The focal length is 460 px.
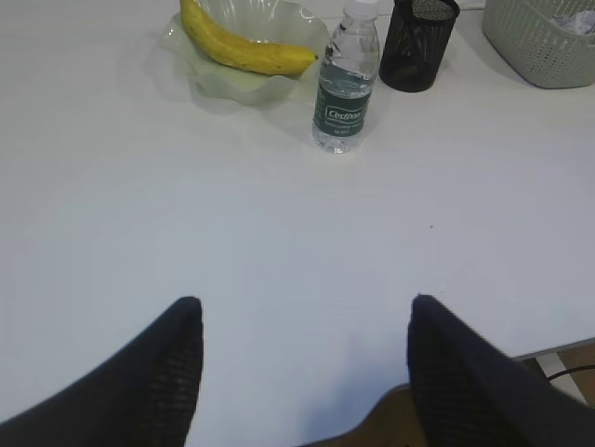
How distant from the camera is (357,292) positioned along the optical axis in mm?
428

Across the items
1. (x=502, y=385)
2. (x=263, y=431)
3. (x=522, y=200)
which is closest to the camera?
(x=502, y=385)

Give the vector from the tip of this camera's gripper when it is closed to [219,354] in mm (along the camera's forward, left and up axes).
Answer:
(263, 68, -90)

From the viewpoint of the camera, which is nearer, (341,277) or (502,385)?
(502,385)

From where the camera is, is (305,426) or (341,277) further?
(341,277)

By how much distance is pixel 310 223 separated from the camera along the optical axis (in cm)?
47.7

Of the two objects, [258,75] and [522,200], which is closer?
[522,200]

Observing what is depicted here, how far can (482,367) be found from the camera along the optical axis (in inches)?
3.33

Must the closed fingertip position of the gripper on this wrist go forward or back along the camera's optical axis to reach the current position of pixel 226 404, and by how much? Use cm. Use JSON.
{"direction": "forward", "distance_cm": 23.8}

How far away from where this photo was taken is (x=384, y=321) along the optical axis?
1.350 feet

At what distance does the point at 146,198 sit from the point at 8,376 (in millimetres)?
198

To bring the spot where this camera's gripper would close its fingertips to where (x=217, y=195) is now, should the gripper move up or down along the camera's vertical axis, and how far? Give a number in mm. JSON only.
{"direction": "up", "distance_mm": 46}

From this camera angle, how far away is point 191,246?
1.472ft

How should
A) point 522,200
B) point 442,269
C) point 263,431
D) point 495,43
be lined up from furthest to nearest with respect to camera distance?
point 495,43 → point 522,200 → point 442,269 → point 263,431

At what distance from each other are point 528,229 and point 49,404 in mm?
507

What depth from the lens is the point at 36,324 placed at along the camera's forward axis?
1.276ft

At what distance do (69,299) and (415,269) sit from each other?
0.319 m

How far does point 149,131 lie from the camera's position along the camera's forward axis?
54.7cm

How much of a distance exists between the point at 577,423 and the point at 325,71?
44.6 cm

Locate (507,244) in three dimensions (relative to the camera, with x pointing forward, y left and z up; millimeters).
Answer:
(477, -216, -37)

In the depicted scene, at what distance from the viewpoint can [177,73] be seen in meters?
0.624

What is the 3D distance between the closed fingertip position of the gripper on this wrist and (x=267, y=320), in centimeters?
29.3

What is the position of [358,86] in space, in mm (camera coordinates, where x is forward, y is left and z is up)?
(470, -62, 125)

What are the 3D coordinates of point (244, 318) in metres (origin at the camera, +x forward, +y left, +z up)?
(0.405, 0.047, -0.097)

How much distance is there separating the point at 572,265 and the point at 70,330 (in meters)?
0.476

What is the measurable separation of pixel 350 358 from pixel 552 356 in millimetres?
181

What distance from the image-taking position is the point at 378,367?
38.5cm
